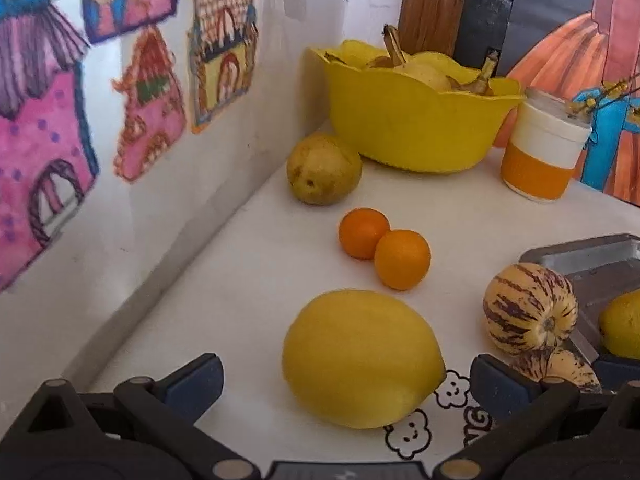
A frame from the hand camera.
Question: Moving straight from the camera at a steady speed, which of the large yellow melon located at (362, 359) or the orange-and-white cup located at (547, 140) would be reached sooner?
Answer: The large yellow melon.

Question: Suppose the large yellow melon located at (362, 359) and the orange-and-white cup located at (547, 140) trade spots. Would the large yellow melon located at (362, 359) then be the one farther left in the image?
Answer: No.

Question: Suppose the orange-and-white cup located at (547, 140) is rotated so it points at the large yellow melon located at (362, 359). Does it then point right or left in the camera's view?
Answer: Left.

Question: In a depth map coloured red for near and blue for far, would the orange-and-white cup located at (547, 140) be bluer than the large yellow melon located at (362, 359)?
Answer: Yes.

